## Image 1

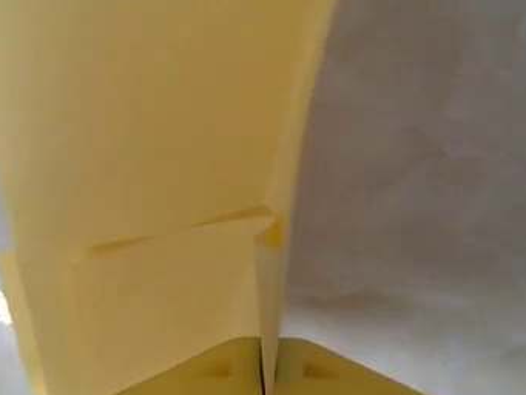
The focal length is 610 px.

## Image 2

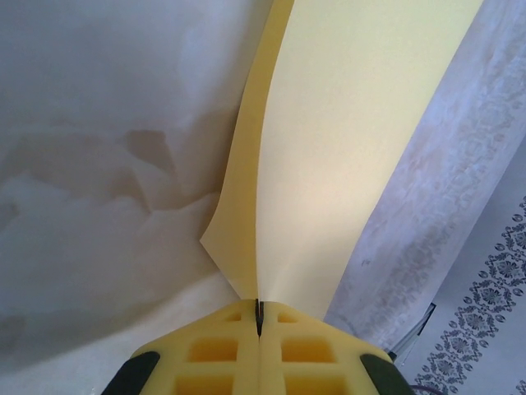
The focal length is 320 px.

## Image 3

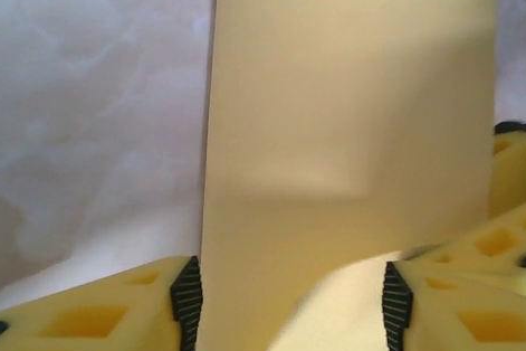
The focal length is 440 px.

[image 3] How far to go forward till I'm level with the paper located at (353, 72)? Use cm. 6.7 cm
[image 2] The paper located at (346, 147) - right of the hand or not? yes
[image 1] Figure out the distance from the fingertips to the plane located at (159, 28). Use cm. 6.4 cm
